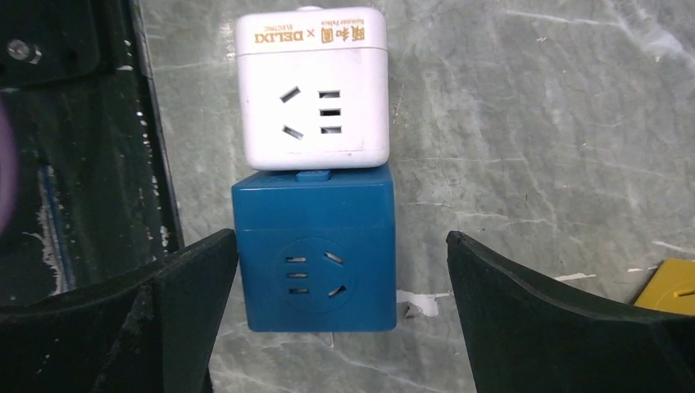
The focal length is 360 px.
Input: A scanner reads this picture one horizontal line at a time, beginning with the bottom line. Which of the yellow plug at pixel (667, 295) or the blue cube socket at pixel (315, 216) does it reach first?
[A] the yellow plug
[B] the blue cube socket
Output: [A]
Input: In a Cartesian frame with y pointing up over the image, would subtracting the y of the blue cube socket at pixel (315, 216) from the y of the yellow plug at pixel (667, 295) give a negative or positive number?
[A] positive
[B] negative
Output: [B]
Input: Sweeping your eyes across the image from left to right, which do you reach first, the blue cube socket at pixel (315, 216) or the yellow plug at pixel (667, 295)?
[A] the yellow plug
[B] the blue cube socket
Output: [B]
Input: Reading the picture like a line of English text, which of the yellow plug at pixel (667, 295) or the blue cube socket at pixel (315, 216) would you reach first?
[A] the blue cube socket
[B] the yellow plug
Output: [A]
